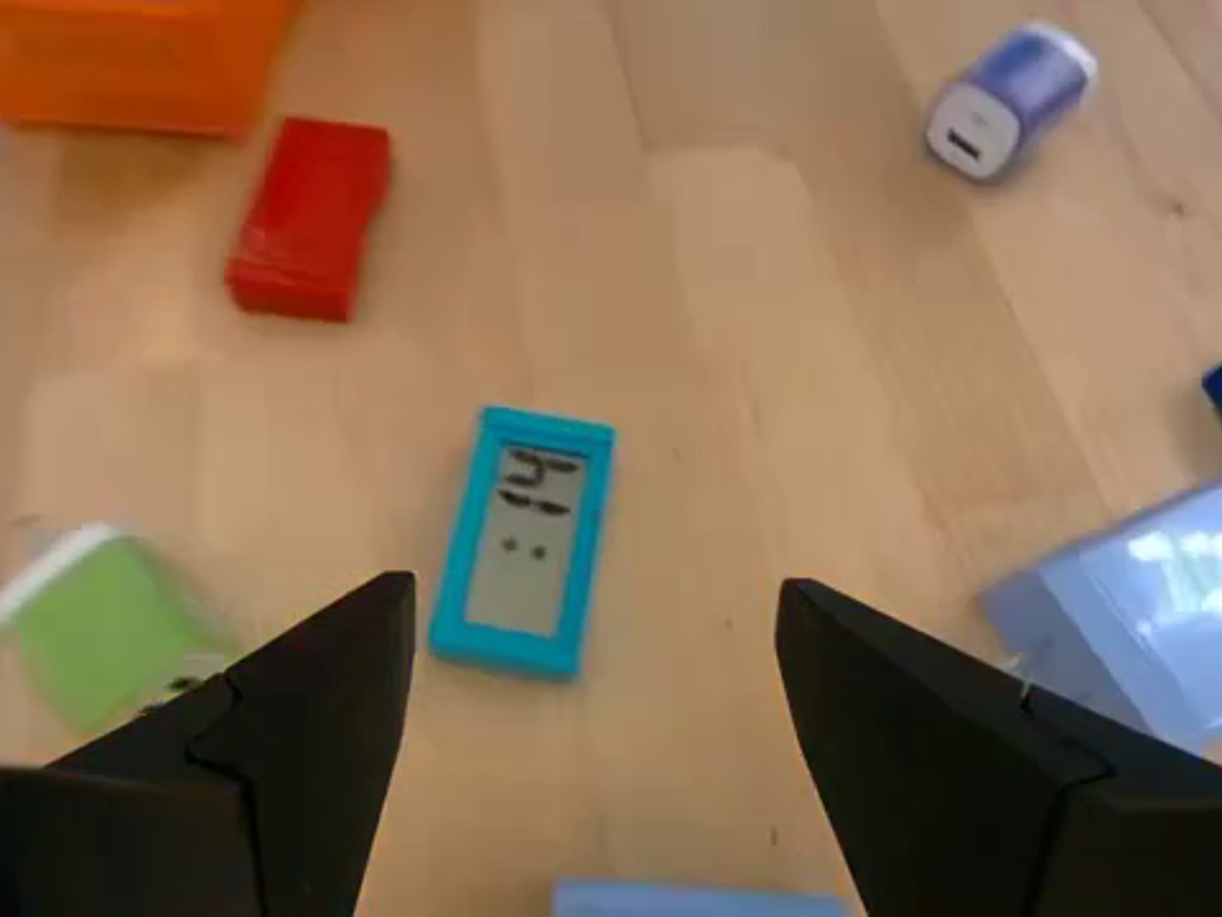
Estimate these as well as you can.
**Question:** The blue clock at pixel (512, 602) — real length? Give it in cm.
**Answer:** 6.3

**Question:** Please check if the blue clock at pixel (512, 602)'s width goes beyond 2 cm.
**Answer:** yes

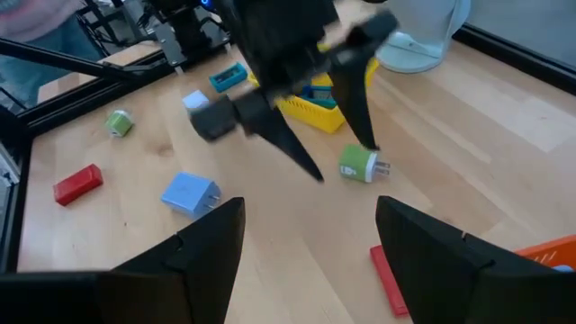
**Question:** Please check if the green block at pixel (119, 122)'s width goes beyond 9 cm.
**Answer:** no

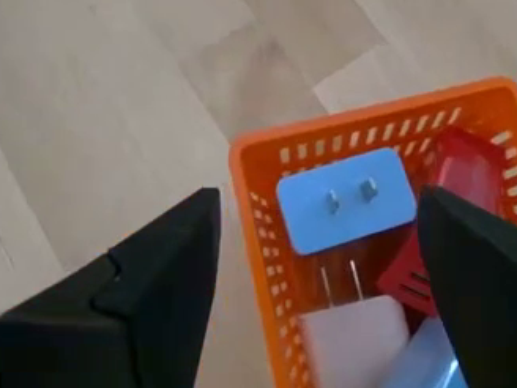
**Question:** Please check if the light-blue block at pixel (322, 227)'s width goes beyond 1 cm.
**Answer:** yes

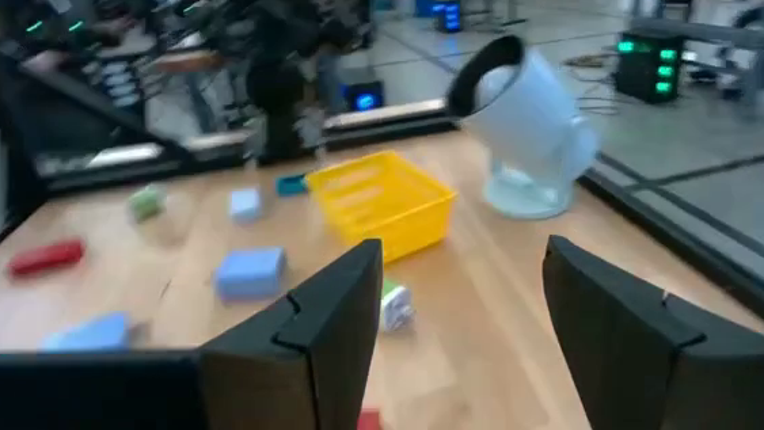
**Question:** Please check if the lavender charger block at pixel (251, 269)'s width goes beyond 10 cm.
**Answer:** no

